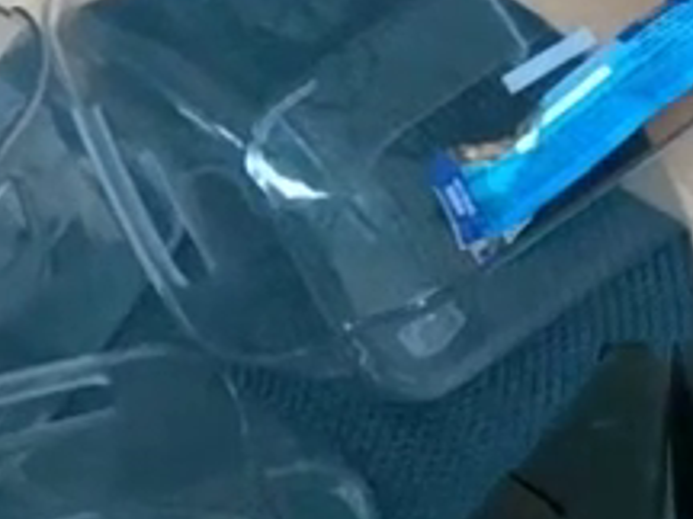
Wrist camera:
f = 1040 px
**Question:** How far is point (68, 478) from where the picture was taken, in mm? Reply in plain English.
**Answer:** The distance between the lens and point (68, 478) is 414 mm.

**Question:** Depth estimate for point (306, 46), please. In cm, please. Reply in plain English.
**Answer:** From where the picture was taken, point (306, 46) is about 44.3 cm away.

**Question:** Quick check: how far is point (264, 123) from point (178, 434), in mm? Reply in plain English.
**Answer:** Point (178, 434) lies at a distance from point (264, 123) of about 127 mm.

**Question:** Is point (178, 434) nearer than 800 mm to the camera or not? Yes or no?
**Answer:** Yes.

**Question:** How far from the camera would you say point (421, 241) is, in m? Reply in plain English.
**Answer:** From the lens, point (421, 241) is about 0.388 m away.

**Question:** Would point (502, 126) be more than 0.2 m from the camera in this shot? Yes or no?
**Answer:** Yes.

